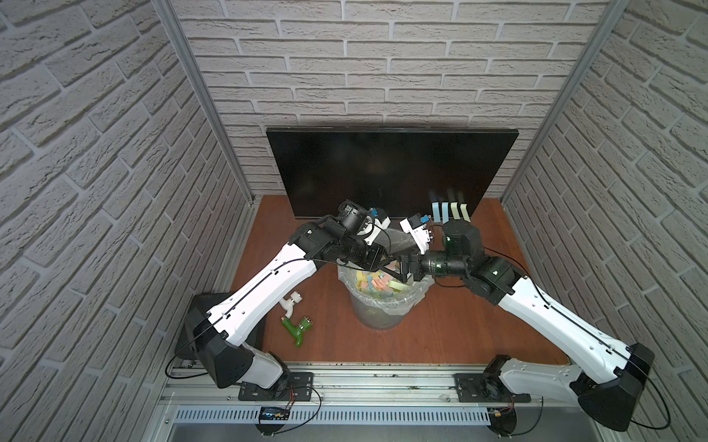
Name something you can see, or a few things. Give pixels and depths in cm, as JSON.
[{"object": "left controller board", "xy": [266, 413], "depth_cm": 73.4}]
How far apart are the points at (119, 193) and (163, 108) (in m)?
0.279
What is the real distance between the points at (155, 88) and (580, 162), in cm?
123.3
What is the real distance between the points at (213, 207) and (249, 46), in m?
0.542
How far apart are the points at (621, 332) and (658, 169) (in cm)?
41.6
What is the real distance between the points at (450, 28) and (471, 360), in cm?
97.2
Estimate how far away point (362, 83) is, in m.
0.871
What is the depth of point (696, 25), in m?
0.541
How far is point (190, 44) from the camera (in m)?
0.785
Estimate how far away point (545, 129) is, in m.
0.963
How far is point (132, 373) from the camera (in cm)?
64.0
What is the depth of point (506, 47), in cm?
79.2
